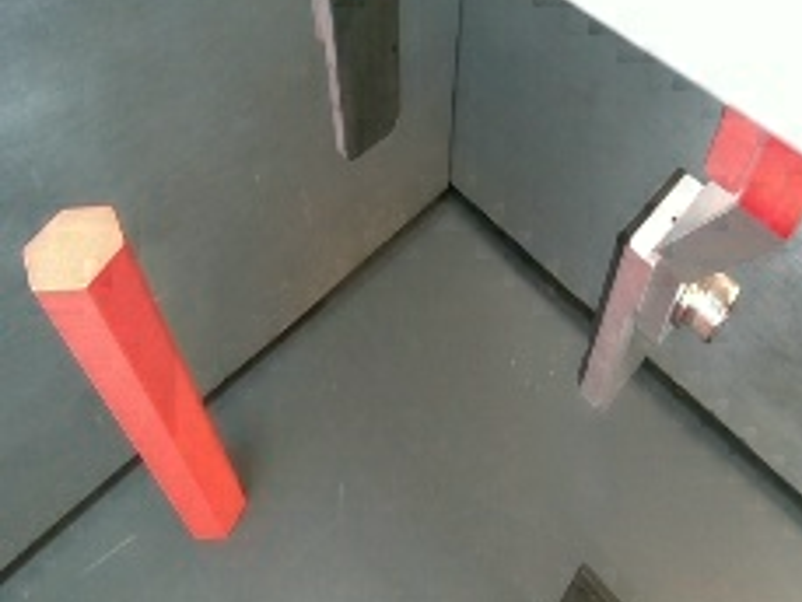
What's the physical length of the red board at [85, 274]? 0.150 m
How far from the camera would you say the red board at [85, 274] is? 0.177 m
